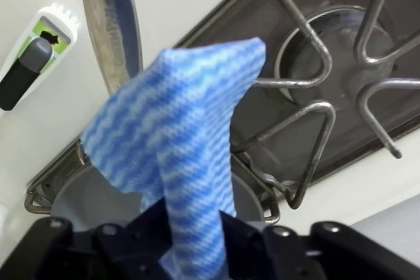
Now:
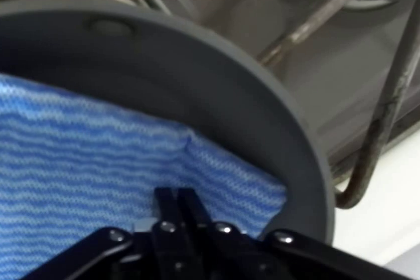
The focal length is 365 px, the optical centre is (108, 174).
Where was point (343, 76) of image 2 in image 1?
[300, 140]
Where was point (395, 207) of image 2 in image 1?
[333, 206]
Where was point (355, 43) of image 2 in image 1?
[306, 126]
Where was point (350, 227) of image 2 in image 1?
[306, 215]
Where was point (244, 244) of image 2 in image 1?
on the gripper
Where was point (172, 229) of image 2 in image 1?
on the gripper
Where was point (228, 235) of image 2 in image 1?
on the gripper
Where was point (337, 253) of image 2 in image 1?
on the gripper
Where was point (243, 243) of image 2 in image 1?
on the gripper
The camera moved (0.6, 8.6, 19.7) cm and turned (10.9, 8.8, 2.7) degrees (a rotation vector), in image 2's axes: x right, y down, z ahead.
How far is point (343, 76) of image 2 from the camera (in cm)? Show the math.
Match in image 1: (300, 140)
Lens distortion: small
Corrected for the turn = (300, 140) rotated by (-10.9, -8.8, -2.7) degrees = (233, 203)
Disparity in y = 203 - 76 = 127 px
Pixels from centre = 203 - 174 = 29 px
Depth = (focal length * move down - pixels from centre * move ahead) / disparity = (365 * 8.6 - 29 * 19.7) / 127 = (3139 - 571.3) / 127 = 2567.7 / 127 = 20.2 cm
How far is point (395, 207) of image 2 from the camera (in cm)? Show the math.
Match in image 1: (333, 206)
Lens distortion: small
Corrected for the turn = (333, 206) rotated by (-10.9, -8.8, -2.7) degrees = (270, 264)
Disparity in x = 270 - 395 = -125 px
Pixels from centre = 270 - 108 = 162 px
Depth = (focal length * move right - pixels from centre * move ahead) / disparity = (365 * 0.6 - 162 * 19.7) / (-125) = (219 - 3191.4) / (-125) = -2972.4 / (-125) = 23.8 cm
